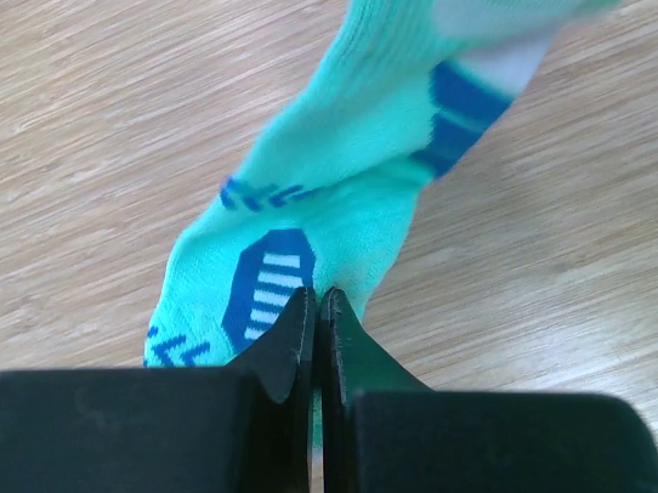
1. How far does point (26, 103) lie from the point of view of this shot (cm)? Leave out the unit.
24.1
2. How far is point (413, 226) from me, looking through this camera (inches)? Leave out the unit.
7.1
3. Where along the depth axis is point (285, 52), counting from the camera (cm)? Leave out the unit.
21.4
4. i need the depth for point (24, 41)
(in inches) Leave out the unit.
9.9
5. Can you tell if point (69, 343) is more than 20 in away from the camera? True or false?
false
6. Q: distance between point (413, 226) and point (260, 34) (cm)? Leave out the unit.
11.7
